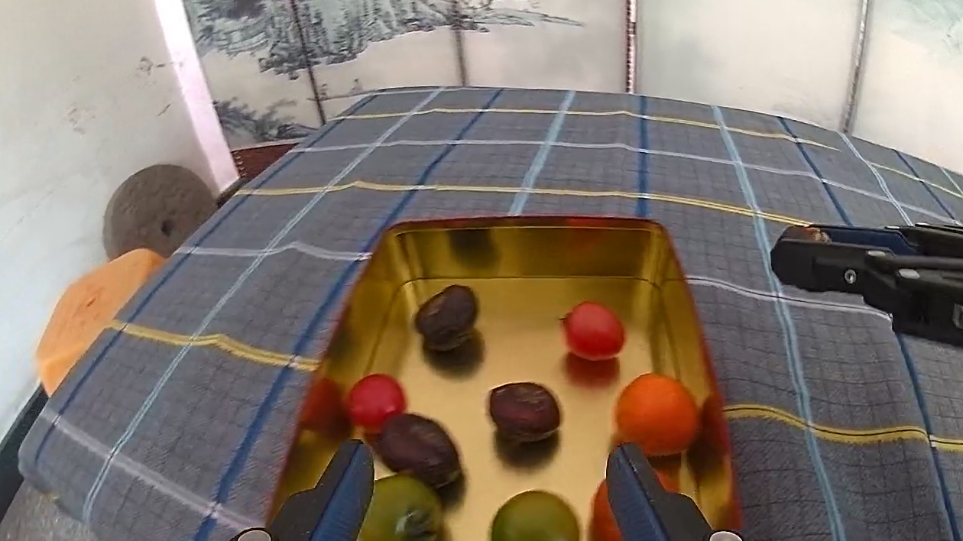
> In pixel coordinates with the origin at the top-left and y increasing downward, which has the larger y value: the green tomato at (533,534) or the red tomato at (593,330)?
The green tomato.
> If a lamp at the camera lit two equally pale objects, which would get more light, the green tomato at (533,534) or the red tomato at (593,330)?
The green tomato.
